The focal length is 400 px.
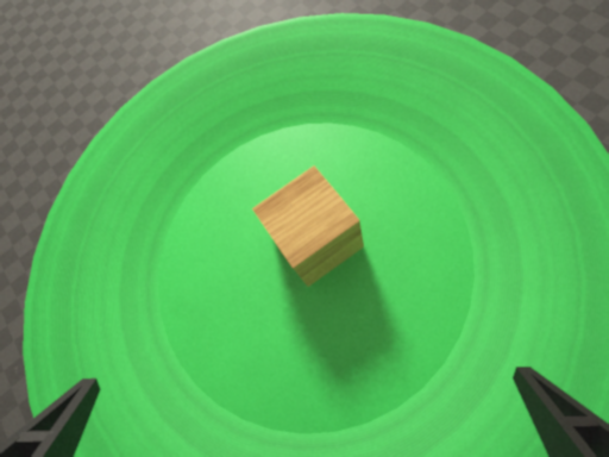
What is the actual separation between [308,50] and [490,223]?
5.17 inches

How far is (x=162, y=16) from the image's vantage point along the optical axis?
282 millimetres

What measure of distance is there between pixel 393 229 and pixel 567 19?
15.4 centimetres

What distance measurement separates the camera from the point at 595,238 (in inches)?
6.12

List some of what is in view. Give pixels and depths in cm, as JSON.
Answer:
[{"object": "plate", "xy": [382, 325], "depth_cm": 17.4}, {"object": "block", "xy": [311, 225], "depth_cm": 16.2}]

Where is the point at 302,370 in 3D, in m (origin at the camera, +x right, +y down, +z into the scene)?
(-0.001, 0.061, 0.174)

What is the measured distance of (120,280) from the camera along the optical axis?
0.659 ft

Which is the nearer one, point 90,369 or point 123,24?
point 90,369

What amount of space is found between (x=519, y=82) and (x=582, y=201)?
0.200 ft

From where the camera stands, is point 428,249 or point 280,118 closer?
point 428,249

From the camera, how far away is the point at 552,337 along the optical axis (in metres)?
0.151

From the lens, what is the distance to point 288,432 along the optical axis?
0.166 m

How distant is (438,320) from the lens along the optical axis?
170mm

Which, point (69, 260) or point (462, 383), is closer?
point (462, 383)

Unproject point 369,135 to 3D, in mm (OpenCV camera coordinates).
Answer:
(34, -49, 210)

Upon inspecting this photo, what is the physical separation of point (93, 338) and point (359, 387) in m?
0.123

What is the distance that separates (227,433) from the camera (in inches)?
6.61

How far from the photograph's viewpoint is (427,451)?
14.9cm
